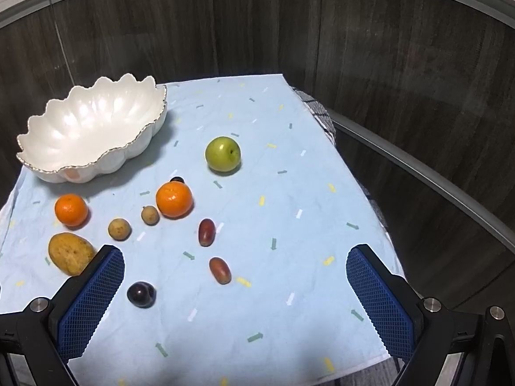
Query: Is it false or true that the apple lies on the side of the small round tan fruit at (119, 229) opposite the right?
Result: false
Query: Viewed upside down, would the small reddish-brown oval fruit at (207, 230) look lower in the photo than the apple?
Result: no
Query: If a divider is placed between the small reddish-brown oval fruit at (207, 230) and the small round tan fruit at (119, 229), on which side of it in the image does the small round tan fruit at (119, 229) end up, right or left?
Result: left
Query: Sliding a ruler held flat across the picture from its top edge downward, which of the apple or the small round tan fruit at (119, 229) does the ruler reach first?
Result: the apple
